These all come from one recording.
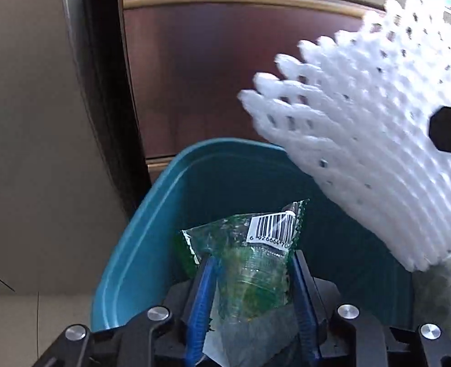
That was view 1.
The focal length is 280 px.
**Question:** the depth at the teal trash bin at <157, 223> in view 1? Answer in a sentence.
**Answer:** The depth is 211 mm.

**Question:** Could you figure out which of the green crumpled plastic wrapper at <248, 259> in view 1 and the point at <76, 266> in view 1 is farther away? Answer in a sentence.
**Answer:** The point at <76, 266> in view 1 is further away.

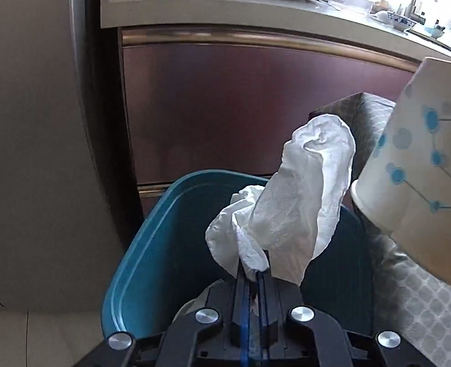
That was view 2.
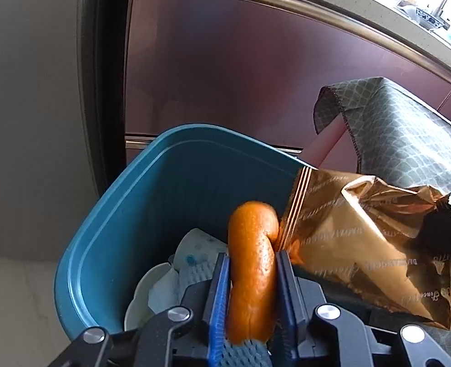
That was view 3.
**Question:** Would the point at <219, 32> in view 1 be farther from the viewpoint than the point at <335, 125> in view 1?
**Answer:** Yes

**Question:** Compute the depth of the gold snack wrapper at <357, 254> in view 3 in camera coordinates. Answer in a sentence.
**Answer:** It's about 118 mm away.

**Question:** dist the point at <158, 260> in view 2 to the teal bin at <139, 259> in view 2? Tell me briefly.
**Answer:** 38 mm or so.

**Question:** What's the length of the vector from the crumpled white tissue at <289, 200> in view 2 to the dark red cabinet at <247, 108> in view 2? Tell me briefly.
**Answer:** About 434 mm.

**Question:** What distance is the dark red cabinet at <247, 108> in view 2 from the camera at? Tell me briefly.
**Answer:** Depth: 522 mm.

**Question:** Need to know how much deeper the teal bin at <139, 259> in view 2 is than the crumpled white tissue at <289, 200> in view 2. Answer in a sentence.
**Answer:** The gap is 103 mm.

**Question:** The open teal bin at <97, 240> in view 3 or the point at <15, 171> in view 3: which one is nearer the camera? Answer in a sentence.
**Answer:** It's the open teal bin at <97, 240> in view 3.

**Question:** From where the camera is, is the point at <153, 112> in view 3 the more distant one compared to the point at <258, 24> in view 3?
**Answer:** Yes

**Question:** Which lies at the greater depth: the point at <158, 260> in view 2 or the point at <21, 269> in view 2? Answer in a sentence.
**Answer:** The point at <21, 269> in view 2 lies farther out.

